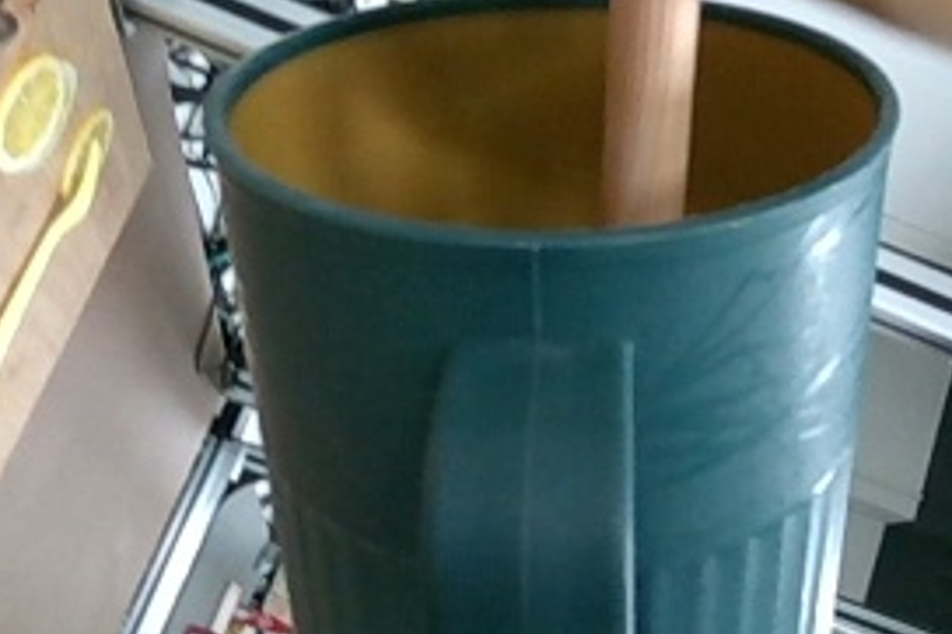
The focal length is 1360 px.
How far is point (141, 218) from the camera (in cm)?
103.8
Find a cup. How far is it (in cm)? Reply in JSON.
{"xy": [565, 436], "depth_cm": 12.1}
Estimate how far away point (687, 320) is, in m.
0.13
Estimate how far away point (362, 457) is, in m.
0.14
